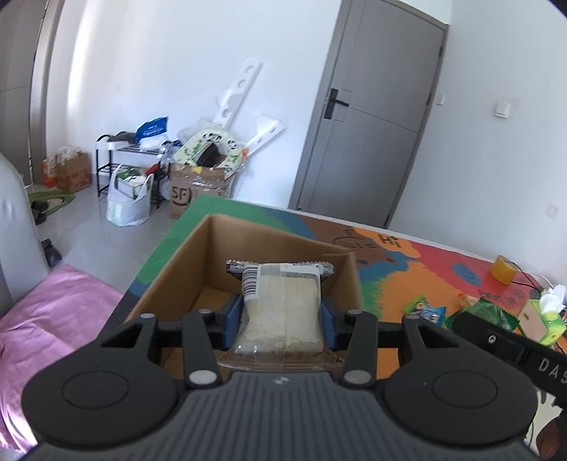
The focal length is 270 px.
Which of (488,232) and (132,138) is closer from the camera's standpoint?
(488,232)

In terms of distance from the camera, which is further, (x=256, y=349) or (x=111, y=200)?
(x=111, y=200)

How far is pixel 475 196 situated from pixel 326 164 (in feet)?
3.573

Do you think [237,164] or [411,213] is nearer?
[237,164]

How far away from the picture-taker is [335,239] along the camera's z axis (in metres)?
0.508

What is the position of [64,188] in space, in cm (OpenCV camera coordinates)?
(-187.5, -42.3, 168.3)

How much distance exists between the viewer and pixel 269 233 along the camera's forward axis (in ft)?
0.860

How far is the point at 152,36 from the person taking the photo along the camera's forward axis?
1.373 metres

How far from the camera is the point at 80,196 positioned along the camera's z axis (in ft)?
5.748

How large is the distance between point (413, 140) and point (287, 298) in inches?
82.25

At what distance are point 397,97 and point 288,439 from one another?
208.6 centimetres

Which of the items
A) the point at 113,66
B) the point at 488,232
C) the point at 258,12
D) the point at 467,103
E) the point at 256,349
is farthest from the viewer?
the point at 113,66

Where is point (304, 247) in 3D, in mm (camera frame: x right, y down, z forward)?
(23, 10, 266)

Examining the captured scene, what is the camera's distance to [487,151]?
3.364 ft

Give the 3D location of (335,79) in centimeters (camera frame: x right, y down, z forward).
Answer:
(38.0, -109.3, 158.1)

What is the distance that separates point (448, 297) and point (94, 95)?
256.4 cm

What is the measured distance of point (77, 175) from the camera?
172.6 cm

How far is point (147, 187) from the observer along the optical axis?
61.43 inches

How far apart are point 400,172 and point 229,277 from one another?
1.981 metres

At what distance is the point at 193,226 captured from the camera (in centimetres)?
43.3

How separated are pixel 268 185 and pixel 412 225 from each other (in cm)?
111.4

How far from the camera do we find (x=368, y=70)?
1530 millimetres

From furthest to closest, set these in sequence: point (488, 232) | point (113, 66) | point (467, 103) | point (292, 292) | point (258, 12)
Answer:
point (113, 66), point (258, 12), point (467, 103), point (488, 232), point (292, 292)
